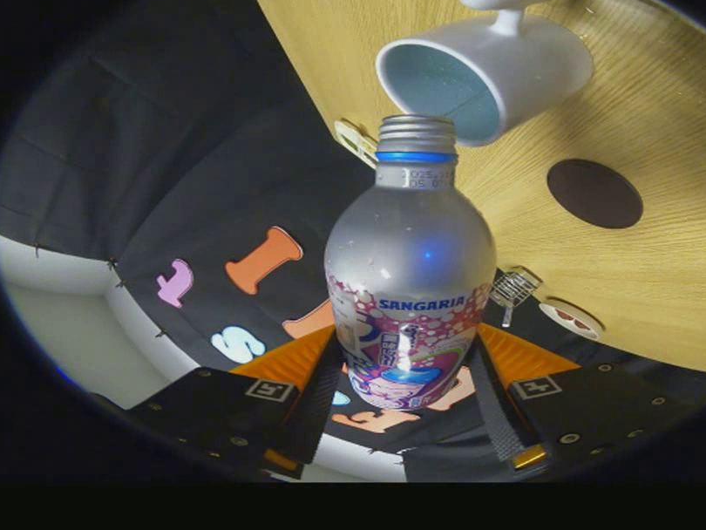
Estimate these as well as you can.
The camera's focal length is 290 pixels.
Question: What's the minimum gripper opening that fits around the bottle in cm? Just the number.
Answer: 5.6

